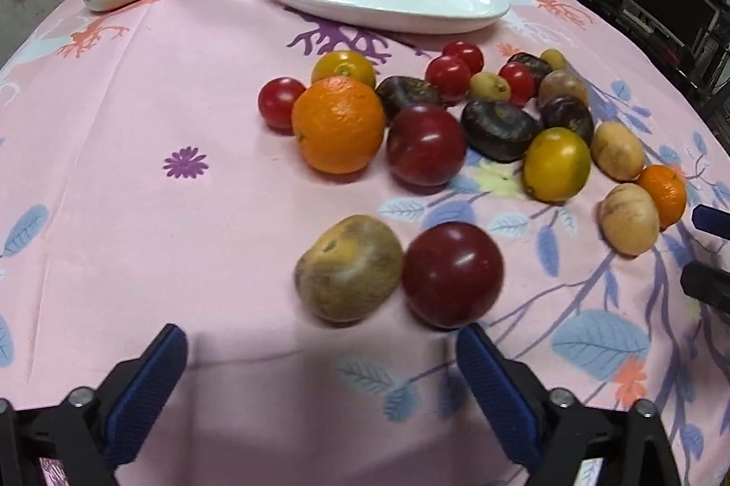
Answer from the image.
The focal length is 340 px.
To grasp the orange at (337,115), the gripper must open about 0.041 m.
